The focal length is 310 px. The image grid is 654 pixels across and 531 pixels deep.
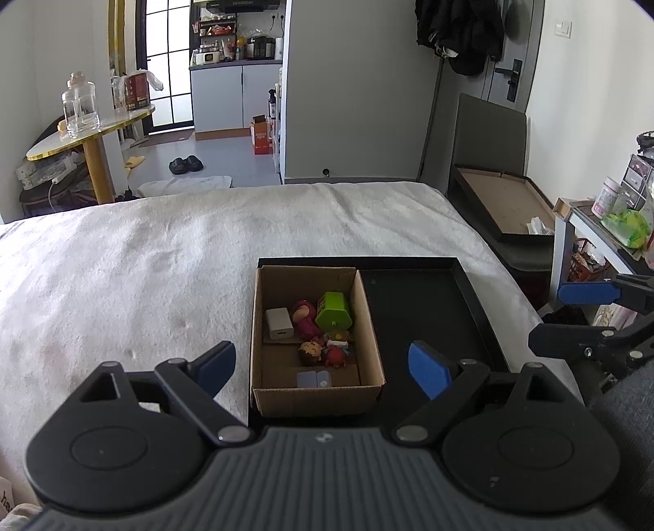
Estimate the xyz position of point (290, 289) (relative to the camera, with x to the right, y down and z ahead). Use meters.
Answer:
(-0.049, 0.028, 0.461)

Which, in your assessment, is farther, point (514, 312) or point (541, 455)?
point (514, 312)

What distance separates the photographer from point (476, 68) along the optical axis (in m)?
1.08

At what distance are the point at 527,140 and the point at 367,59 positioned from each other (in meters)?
0.95

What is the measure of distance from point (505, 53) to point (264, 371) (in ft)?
4.91

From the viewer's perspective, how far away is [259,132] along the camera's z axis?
2113 millimetres

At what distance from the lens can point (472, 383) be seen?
0.08 meters

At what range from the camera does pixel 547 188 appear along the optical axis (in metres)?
0.90

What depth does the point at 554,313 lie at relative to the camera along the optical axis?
747 mm

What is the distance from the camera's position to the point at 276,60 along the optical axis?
86.99 inches

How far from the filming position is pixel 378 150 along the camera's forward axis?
1.76m

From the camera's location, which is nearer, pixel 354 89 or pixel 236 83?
pixel 354 89

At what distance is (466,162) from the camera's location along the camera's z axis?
37.00 inches

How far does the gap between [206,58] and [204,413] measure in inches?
114.89

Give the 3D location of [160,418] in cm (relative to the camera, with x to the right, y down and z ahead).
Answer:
(-3.9, 3.5, 5.9)

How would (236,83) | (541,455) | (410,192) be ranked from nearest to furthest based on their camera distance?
(541,455)
(410,192)
(236,83)

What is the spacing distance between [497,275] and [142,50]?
3.51m
